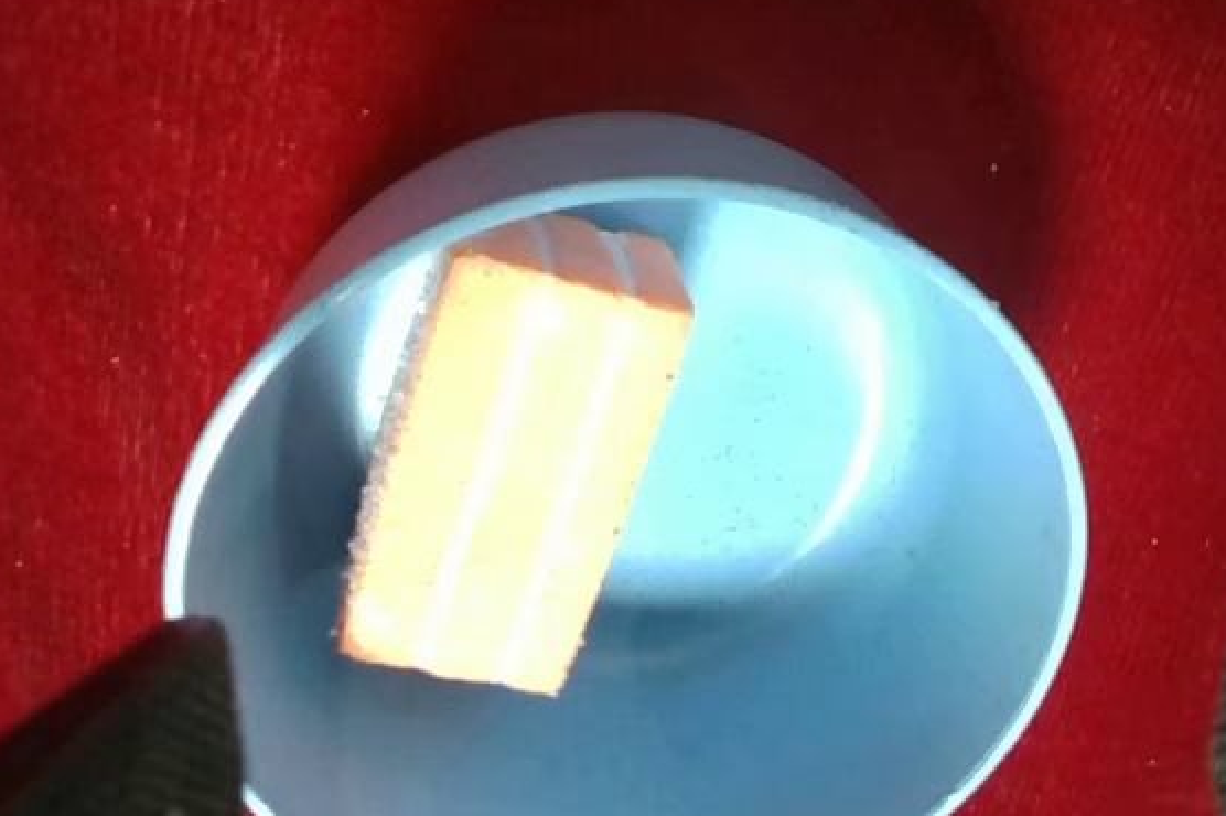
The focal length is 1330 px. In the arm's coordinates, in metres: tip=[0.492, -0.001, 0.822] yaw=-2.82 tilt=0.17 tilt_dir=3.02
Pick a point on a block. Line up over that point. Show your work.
Block: at (519, 457)
Going straight down, the gripper lands at: (644, 373)
Offset right in the picture ~ -0.017 m
Offset up in the picture ~ -0.011 m
Picture right, in the arm's axes = (cos(yaw), sin(yaw)) = (cos(-2.82), sin(-2.82)) = (-0.949, -0.316)
Picture up, in the arm's axes = (-sin(yaw), cos(yaw)) = (0.316, -0.949)
Move = offset right * picture right + offset up * picture up = -0.017 * (-0.949, -0.316) + (-0.011) * (0.316, -0.949) = (0.013, 0.016) m
New position = tip + move = (0.492, -0.001) + (0.013, 0.016) = (0.505, 0.015) m
Length of the move = sqrt(0.013**2 + 0.016**2) = 0.021 m
Lined up already (within 0.02 m)? 0.021 >= 0.02, so no
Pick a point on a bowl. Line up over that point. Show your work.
Bowl: at (1015, 492)
Going straight down, the gripper lands at: (644, 373)
Offset right in the picture ~ 0.050 m
Offset up in the picture ~ -0.019 m
Picture right, in the arm's axes = (cos(yaw), sin(yaw)) = (cos(-2.82), sin(-2.82)) = (-0.949, -0.316)
Picture up, in the arm's axes = (-sin(yaw), cos(yaw)) = (0.316, -0.949)
Move = offset right * picture right + offset up * picture up = 0.050 * (-0.949, -0.316) + (-0.019) * (0.316, -0.949) = (-0.053, 0.002) m
New position = tip + move = (0.492, -0.001) + (-0.053, 0.002) = (0.439, 0.001) m
Length of the move = sqrt((-0.053)**2 + 0.002**2) = 0.053 m
Lined up already (within 0.02 m)? 0.053 >= 0.02, so no
